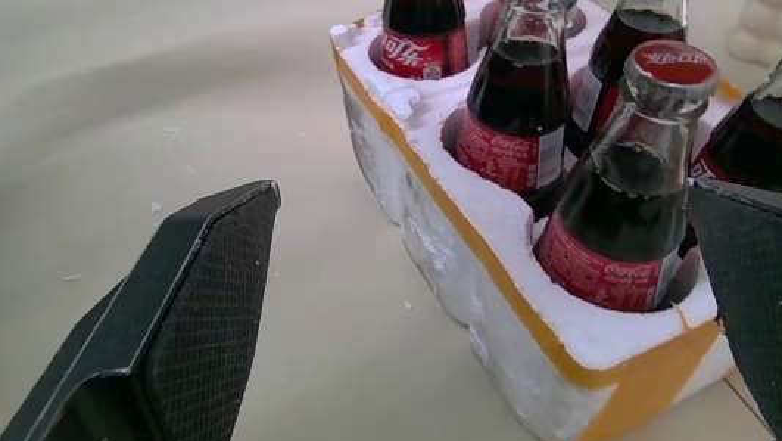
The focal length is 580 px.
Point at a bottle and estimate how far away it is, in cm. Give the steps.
Location: (613, 232)
Edges: (586, 300), (700, 51)
Size in the image = sqrt((700 - 586)**2 + (300 - 51)**2) = 274 px
True size ~ 9.8 cm
Distance = focal length * true size / size in the image = 580 * 9.8 / 274 = 20.7 cm
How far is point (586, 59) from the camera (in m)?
0.33
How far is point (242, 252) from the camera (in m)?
0.08
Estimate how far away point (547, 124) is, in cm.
25.5
